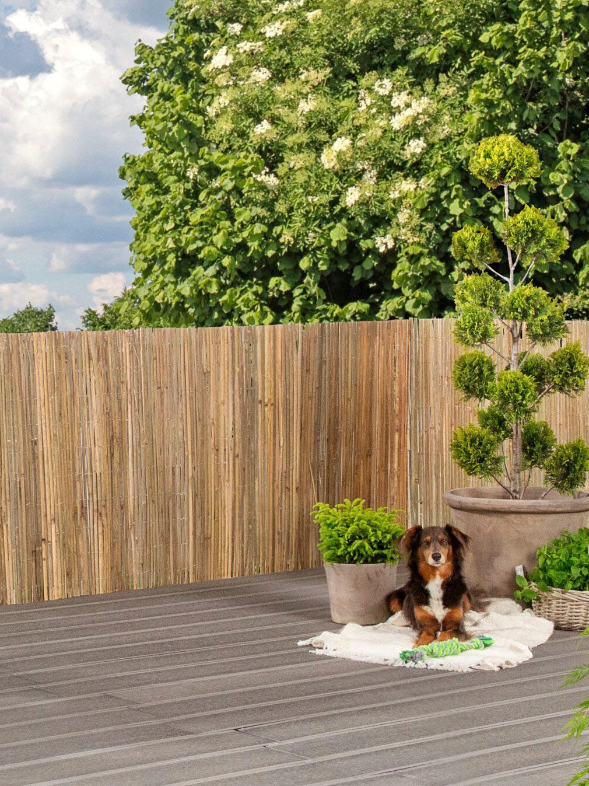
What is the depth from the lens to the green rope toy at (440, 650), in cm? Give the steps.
Opposite edges: (399, 657), (493, 639)
Actual span parallel to the image plane ≈ 38.9 cm
Span in the image = √((493 - 399)² + (657 - 639)²) = 96 px
Focal length ≈ 1170 px
Depth = focal length × actual span / span in the image = 1170 × 38.9 / 96 = 474.1 cm
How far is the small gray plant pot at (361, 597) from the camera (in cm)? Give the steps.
Opposite edges: (327, 586), (397, 586)
Actual span parallel to the image plane ≈ 32.7 cm
Span in the image = 397 - 327 = 70 px
Depth = focal length × actual span / span in the image = 1170 × 32.7 / 70 = 546.6 cm
